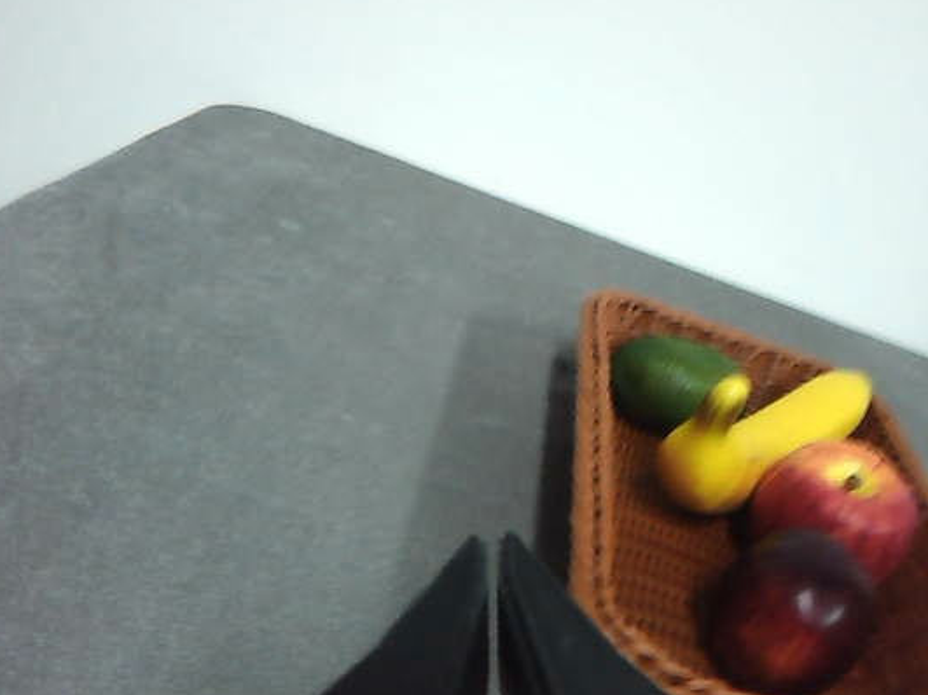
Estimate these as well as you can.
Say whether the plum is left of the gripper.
no

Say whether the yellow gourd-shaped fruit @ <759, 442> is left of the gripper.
no

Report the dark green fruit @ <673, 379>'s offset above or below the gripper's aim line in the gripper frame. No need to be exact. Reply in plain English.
The up/down offset of the dark green fruit @ <673, 379> from the tool axis, in the gripper frame, is 9 cm down.

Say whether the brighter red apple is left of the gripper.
no

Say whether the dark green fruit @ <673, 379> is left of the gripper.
no

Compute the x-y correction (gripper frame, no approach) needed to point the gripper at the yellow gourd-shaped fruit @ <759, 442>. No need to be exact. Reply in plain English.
Go 14 cm to the right and 11 cm down.

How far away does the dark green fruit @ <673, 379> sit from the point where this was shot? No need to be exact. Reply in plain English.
Depth: 44 cm.

